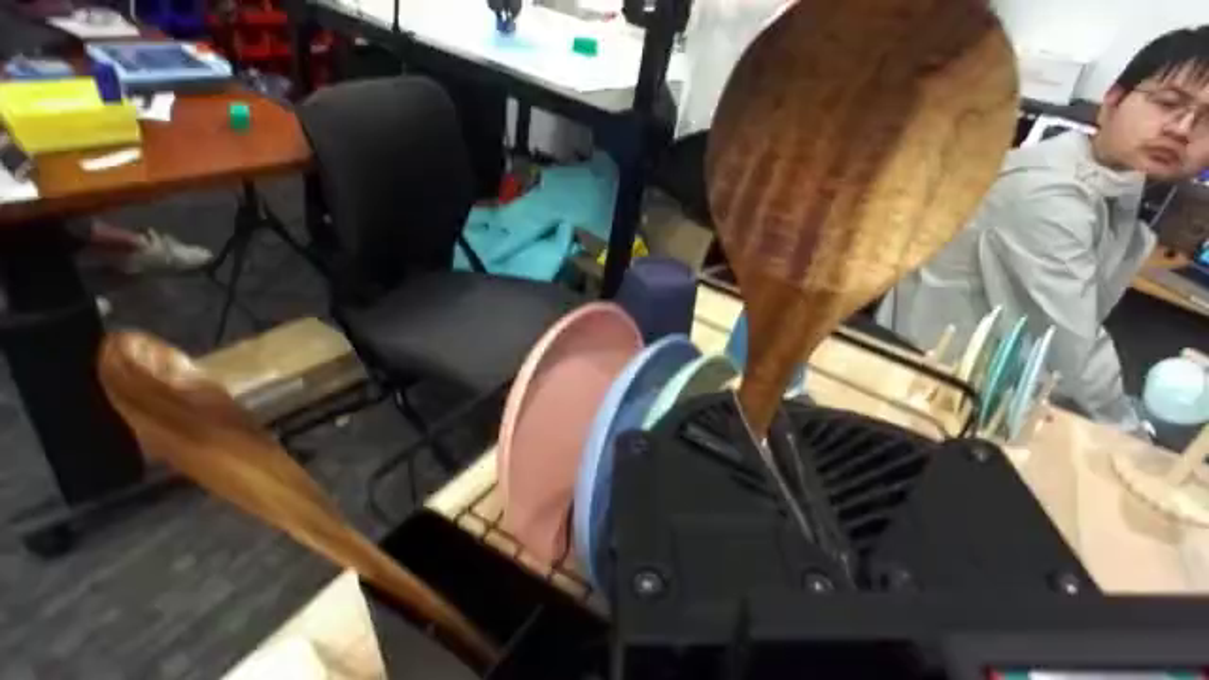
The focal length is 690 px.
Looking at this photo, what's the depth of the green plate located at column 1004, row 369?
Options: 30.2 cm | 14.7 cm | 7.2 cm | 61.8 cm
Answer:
61.8 cm
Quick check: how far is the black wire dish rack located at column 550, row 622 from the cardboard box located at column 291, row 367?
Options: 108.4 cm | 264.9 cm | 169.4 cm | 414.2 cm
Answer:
169.4 cm
